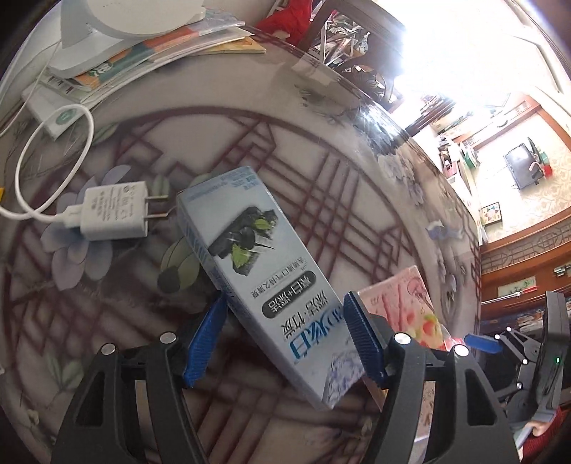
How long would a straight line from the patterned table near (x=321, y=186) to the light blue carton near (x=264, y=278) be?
0.121m

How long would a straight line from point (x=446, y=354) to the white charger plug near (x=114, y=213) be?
0.177m

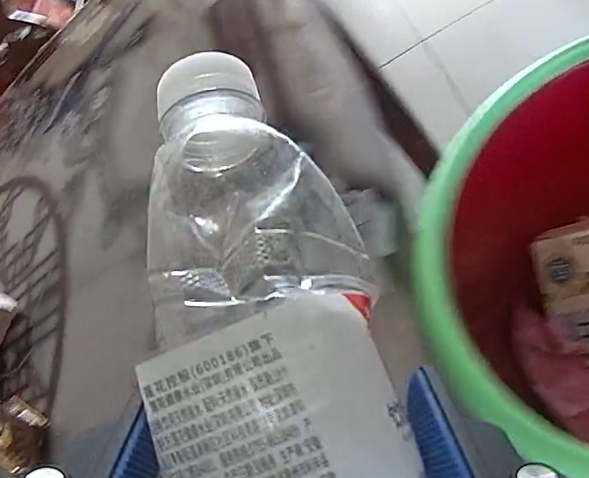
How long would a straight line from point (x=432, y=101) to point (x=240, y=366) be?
1.181m

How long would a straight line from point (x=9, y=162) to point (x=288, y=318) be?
0.602m

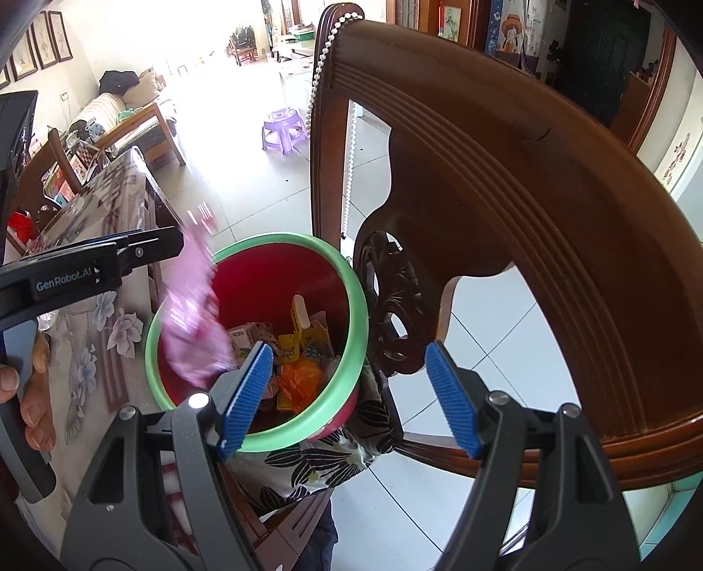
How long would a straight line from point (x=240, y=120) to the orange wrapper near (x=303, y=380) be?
2.390m

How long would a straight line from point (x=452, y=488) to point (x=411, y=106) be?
1.051m

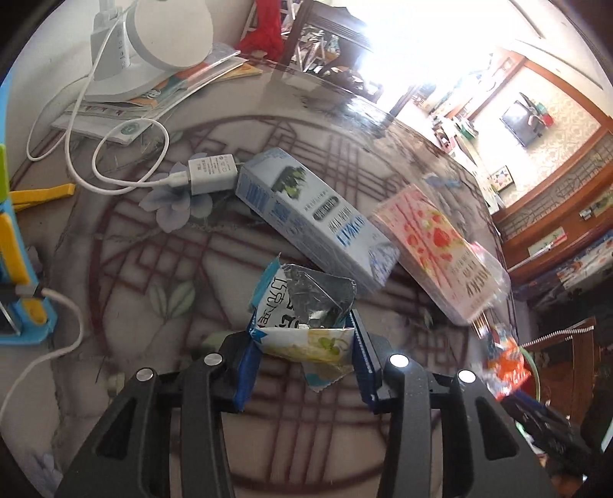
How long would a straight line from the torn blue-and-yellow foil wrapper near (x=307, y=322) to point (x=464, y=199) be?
0.508m

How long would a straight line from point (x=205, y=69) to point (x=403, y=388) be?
0.418m

